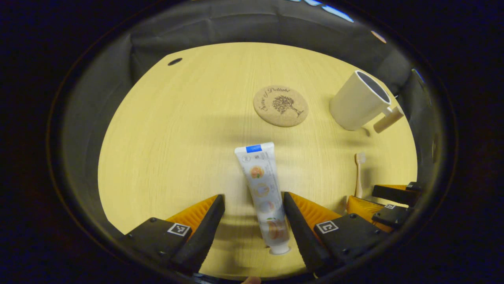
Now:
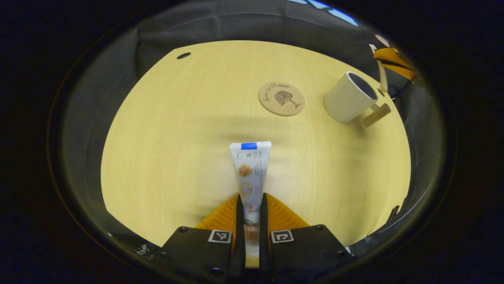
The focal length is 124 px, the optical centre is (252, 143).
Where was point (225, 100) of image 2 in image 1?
[216, 110]
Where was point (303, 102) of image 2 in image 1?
[306, 108]
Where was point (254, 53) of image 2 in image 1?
[249, 55]
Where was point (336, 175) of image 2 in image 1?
[344, 191]
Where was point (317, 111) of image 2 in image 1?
[323, 118]
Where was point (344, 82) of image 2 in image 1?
[354, 83]
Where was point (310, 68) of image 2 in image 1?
[311, 69]
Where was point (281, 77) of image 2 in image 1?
[279, 80]
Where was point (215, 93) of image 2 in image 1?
[205, 102]
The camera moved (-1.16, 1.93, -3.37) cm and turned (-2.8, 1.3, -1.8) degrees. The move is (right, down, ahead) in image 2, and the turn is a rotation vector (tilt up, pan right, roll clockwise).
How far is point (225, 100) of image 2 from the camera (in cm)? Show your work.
In image 1: (216, 110)
Lens distortion: too large to triangulate
Estimated depth ~ 23.4 cm
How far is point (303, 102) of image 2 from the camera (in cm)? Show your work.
In image 1: (306, 108)
Lens distortion: too large to triangulate
Estimated depth ~ 24.2 cm
